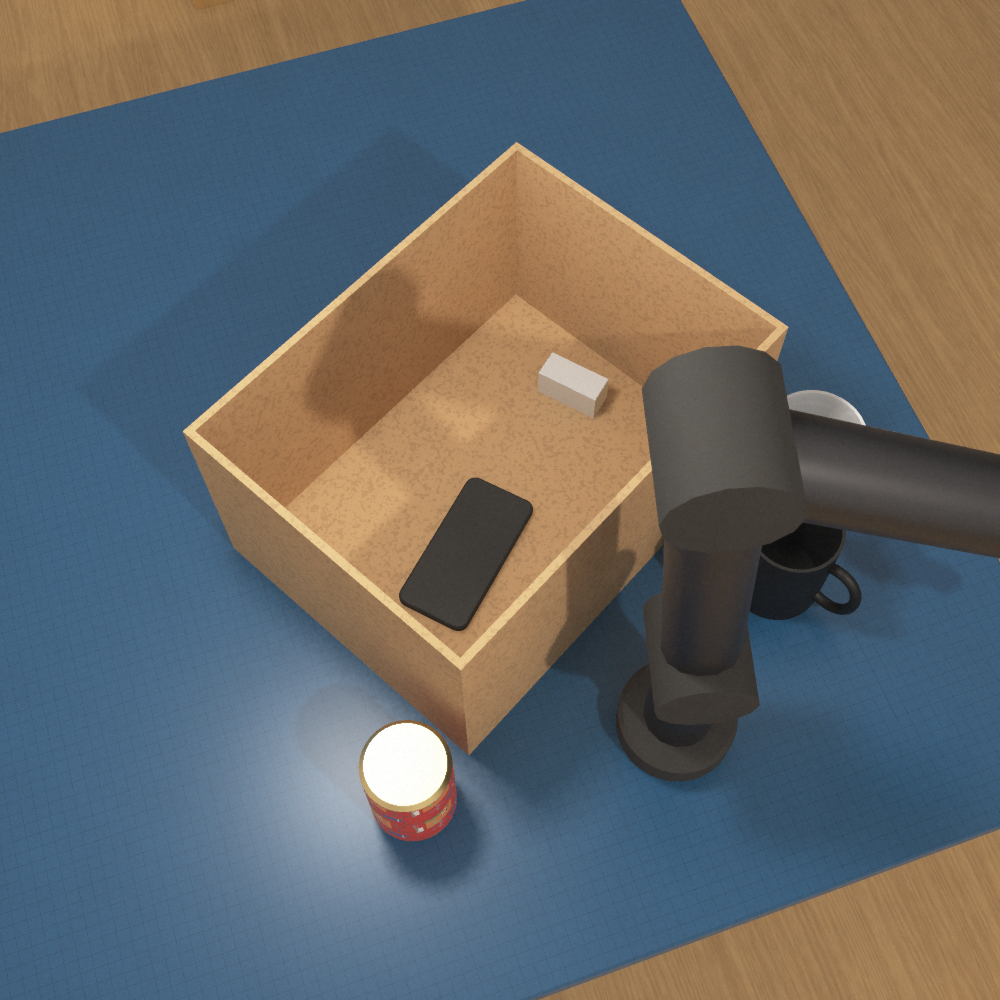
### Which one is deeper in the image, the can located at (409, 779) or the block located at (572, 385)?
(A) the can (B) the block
B

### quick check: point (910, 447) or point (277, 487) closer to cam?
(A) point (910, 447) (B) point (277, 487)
A

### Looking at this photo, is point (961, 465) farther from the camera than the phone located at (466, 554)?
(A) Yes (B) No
B

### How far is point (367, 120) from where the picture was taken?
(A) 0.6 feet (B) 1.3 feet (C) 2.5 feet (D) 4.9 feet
D

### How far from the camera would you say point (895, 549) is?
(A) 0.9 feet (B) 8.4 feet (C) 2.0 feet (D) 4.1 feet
D

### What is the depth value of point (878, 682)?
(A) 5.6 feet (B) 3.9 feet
B

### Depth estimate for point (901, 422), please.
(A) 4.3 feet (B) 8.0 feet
A

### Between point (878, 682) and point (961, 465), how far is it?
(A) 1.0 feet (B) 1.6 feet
B

